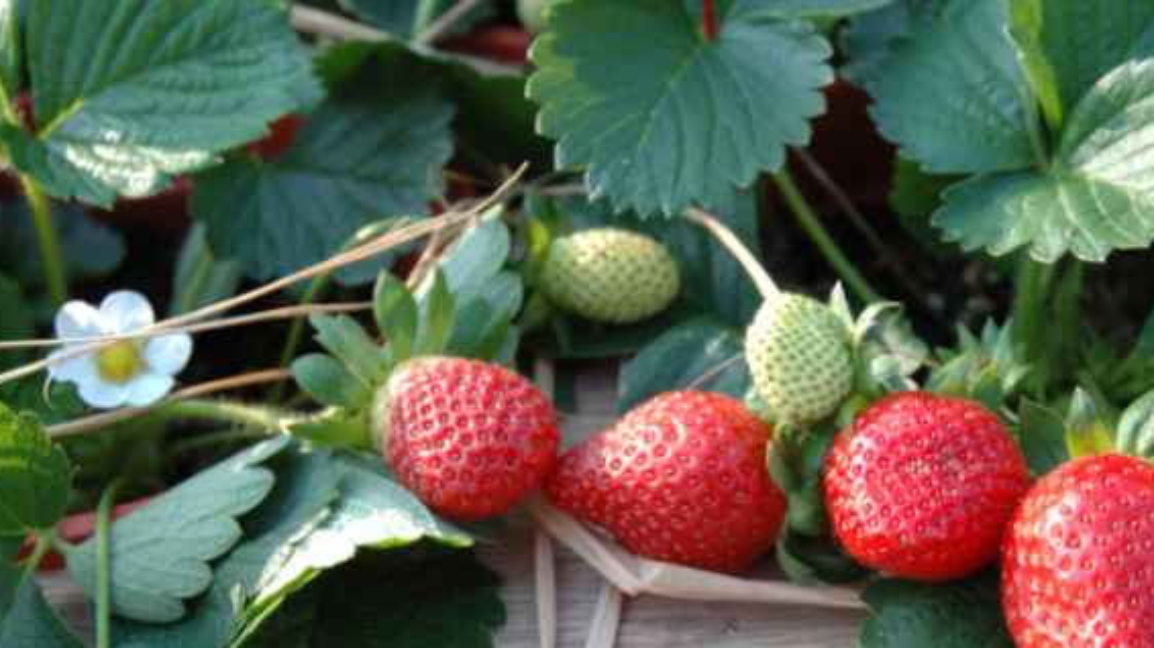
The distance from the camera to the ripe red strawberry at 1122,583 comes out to 36.1 centimetres.
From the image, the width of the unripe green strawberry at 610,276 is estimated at 1.7 centimetres.
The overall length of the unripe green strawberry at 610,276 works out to 2.3 centimetres.
